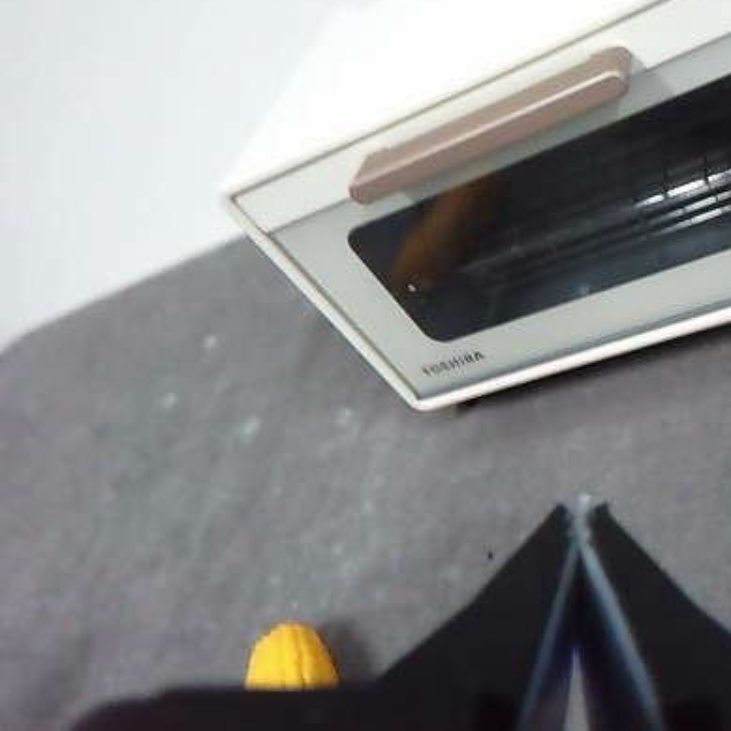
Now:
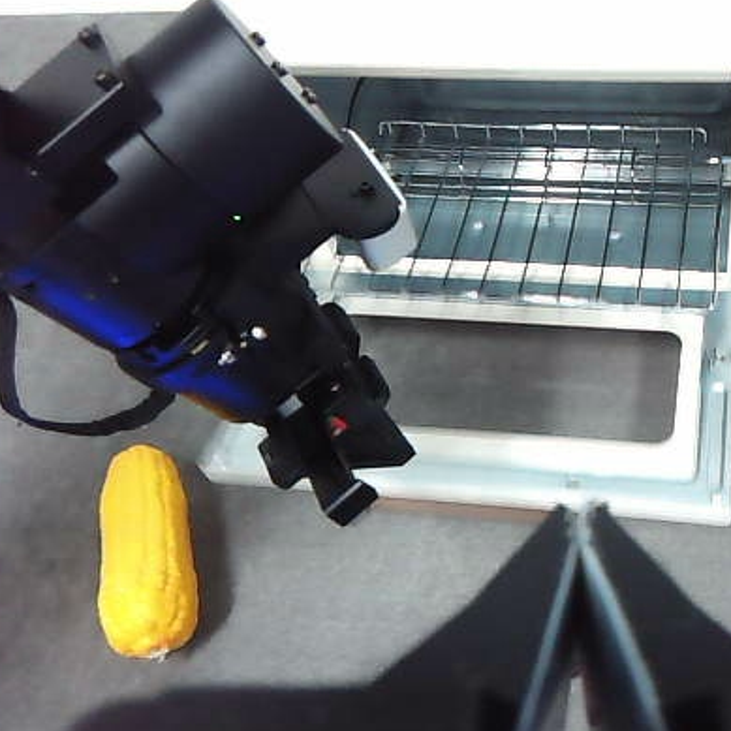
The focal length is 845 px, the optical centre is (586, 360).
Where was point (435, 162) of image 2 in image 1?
[525, 241]
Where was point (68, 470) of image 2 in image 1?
[226, 671]
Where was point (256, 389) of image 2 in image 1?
moved
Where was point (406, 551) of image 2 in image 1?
hidden
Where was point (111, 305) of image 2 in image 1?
moved
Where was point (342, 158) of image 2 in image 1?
moved
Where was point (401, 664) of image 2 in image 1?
on the gripper
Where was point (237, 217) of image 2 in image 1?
moved
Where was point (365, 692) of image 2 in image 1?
on the gripper
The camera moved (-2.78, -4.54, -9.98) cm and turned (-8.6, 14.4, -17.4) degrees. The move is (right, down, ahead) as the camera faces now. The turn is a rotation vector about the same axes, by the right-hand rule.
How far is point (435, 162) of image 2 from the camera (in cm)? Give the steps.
Match in image 1: (525, 241)
Lens distortion: small
With the camera's turn undone = (525, 241) rotated by (8.6, -14.4, 17.4) degrees = (363, 52)
Shift in y = 52 − 162 = -110 px
Pixels from centre = 52 − 360 = -308 px
Depth = (focal length × move down − pixels from centre × move ahead) / shift = (845 × (-4.54) − (-308) × (-9.98)) / (-110) = (-3836.3 − 3073.84) / (-110) = -6910.14 / (-110) = 62.8 cm
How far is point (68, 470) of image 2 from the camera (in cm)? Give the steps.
Match in image 1: (226, 671)
Lens distortion: small
With the camera's turn undone = (226, 671) rotated by (8.6, -14.4, 17.4) degrees = (-112, 404)
Shift in x = -112 − 68 = -180 px
Pixels from centre = -112 − 586 = -698 px
Depth = (focal length × move right − pixels from centre × move ahead) / shift = (845 × (-2.78) − (-698) × (-9.98)) / (-180) = (-2349.1 − 6966.04) / (-180) = -9315.14 / (-180) = 51.8 cm
